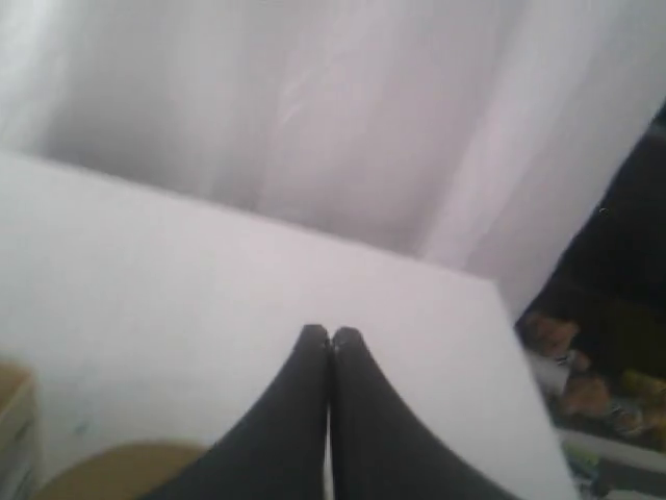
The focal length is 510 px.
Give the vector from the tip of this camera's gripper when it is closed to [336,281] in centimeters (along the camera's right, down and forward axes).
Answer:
(0.6, 2.5, 41.3)

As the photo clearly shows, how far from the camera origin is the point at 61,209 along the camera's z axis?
0.49m

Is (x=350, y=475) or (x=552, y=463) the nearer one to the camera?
(x=350, y=475)

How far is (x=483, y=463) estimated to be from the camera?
1.348ft

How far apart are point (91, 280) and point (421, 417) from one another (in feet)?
0.98

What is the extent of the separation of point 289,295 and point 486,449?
0.21 meters

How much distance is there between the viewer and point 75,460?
0.31 m

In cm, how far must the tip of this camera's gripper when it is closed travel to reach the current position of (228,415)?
28.1

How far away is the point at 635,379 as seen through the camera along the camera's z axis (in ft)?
5.09

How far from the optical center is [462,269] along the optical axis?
0.73 metres

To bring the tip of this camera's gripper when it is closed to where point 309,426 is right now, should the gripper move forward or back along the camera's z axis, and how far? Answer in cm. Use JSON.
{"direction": "back", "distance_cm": 4.3}

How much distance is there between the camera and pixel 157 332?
16.14 inches

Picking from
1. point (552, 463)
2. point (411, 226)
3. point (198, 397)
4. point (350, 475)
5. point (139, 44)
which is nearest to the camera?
point (350, 475)

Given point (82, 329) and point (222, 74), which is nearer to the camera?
point (82, 329)

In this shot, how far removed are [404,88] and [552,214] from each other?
261 mm

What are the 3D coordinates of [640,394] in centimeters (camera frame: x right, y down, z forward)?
(89.4, 48.3, 149.9)

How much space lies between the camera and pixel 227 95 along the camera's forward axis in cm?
59.8

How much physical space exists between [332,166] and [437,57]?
178mm

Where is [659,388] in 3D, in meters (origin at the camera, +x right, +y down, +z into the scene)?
(0.946, 0.464, 1.493)

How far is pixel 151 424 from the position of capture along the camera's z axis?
348 millimetres

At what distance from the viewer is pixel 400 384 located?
0.45 meters

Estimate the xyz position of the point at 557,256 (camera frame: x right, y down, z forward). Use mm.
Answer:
(310, 40, 709)

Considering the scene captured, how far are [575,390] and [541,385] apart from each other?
0.10 metres

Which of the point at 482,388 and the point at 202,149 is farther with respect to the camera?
the point at 202,149

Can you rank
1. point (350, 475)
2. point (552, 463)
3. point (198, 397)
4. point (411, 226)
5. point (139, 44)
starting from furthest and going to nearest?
point (411, 226)
point (139, 44)
point (552, 463)
point (198, 397)
point (350, 475)

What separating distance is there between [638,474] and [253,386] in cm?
135.9

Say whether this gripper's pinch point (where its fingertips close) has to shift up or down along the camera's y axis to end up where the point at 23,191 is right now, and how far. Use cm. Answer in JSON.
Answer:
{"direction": "up", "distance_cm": 6.7}
